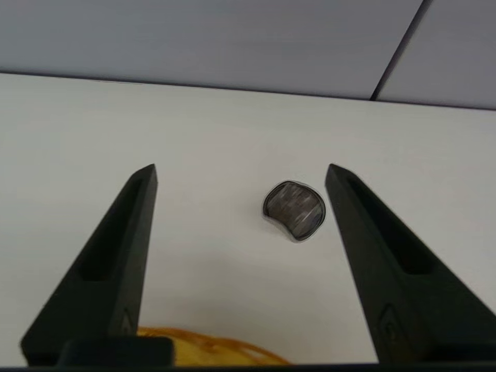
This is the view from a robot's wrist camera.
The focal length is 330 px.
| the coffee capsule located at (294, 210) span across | 0.03 m |
